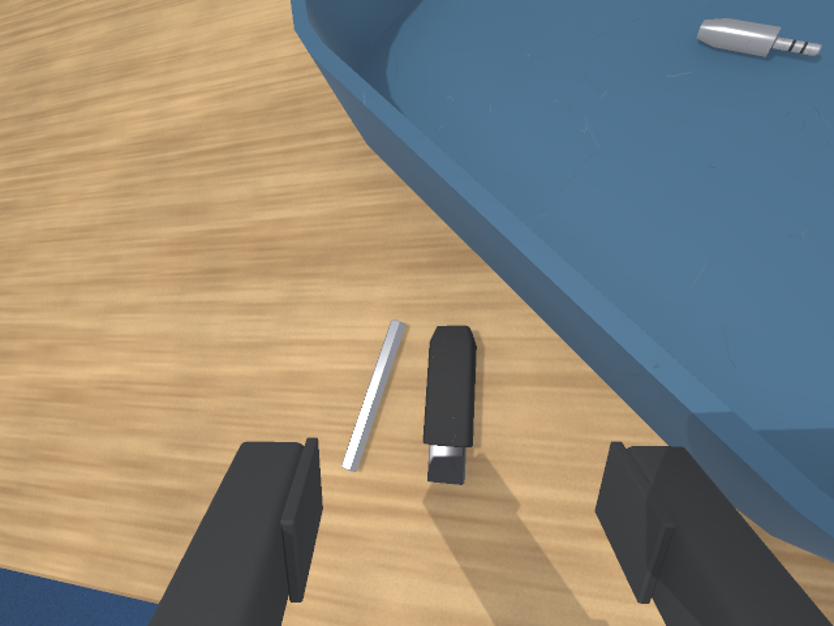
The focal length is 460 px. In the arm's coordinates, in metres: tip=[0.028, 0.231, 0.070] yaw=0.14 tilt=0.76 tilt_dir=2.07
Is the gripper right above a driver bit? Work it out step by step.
Driver bit: pixel (373, 395)
Going straight down, the gripper lands at: (496, 469)
Gap right in the picture ≈ -0.043 m
Gap up in the picture ≈ 0.025 m
Picture right, in the arm's axes = (cos(yaw), sin(yaw)) = (cos(0.14), sin(0.14)) = (0.990, 0.140)
Picture up, in the arm's axes = (-sin(yaw), cos(yaw)) = (-0.140, 0.990)
Move = gap right * picture right + gap up * picture up = -0.043 * (0.990, 0.140) + 0.025 * (-0.140, 0.990) = (-0.046, 0.019) m
Goal = tip + move = (0.028, 0.231) + (-0.046, 0.019) = (-0.018, 0.250) m
Distance to move = sqrt((-0.046)^2 + 0.019^2) = 0.050 m
Lined up (within 0.02 m)? 0.050 >= 0.02, so no
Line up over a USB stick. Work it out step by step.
USB stick: pixel (450, 403)
Going straight down, the gripper lands at: (496, 469)
Gap right in the picture ≈ -0.013 m
Gap up in the picture ≈ 0.021 m
Picture right, in the arm's axes = (cos(yaw), sin(yaw)) = (cos(0.14), sin(0.14)) = (0.990, 0.140)
Picture up, in the arm's axes = (-sin(yaw), cos(yaw)) = (-0.140, 0.990)
Move = gap right * picture right + gap up * picture up = -0.013 * (0.990, 0.140) + 0.021 * (-0.140, 0.990) = (-0.016, 0.019) m
Goal = tip + move = (0.028, 0.231) + (-0.016, 0.019) = (0.012, 0.250) m
Distance to move = sqrt((-0.016)^2 + 0.019^2) = 0.025 m
Lined up already (within 0.02 m)? 0.025 >= 0.02, so no
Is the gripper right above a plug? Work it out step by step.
Plug: pixel (751, 38)
Going straight down, the gripper lands at: (496, 469)
Gap right in the picture ≈ 0.097 m
Gap up in the picture ≈ 0.144 m
Picture right, in the arm's axes = (cos(yaw), sin(yaw)) = (cos(0.14), sin(0.14)) = (0.990, 0.140)
Picture up, in the arm's axes = (-sin(yaw), cos(yaw)) = (-0.140, 0.990)
Move = gap right * picture right + gap up * picture up = 0.097 * (0.990, 0.140) + 0.144 * (-0.140, 0.990) = (0.076, 0.156) m
Goal = tip + move = (0.028, 0.231) + (0.076, 0.156) = (0.104, 0.387) m
Distance to move = sqrt(0.076^2 + 0.156^2) = 0.174 m
Lined up (within 0.02 m)? 0.174 >= 0.02, so no
